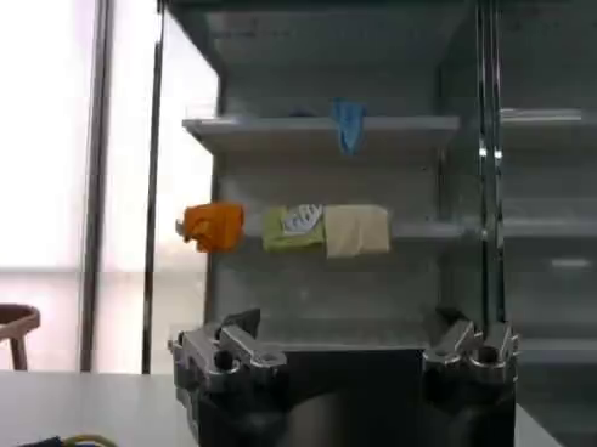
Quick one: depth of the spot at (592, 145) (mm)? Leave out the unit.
1281
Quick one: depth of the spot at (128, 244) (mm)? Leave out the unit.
1993
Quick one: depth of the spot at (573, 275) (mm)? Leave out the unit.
1389
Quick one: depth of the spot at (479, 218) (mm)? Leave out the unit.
1076
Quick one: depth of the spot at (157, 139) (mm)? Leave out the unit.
1216
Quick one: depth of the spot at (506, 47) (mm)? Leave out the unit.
1187
